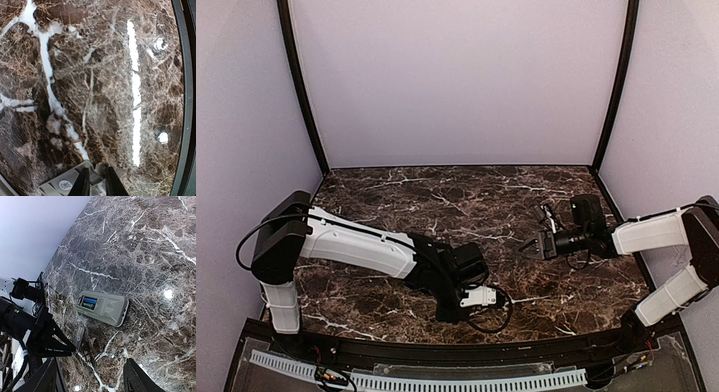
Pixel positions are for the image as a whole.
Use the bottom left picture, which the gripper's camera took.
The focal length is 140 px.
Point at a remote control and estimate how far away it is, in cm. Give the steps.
Position in the image: (103, 307)
Opposite edges: (97, 319), (105, 293)
Span in the image = √((105 − 97)² + (319 − 293)²) = 27 px
Real span ≈ 4.8 cm
Depth = focal length × real span ÷ span in the image = 140 × 4.8 ÷ 27 = 24.9 cm
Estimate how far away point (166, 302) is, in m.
0.17
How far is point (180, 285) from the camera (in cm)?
15.8
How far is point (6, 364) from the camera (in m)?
0.72
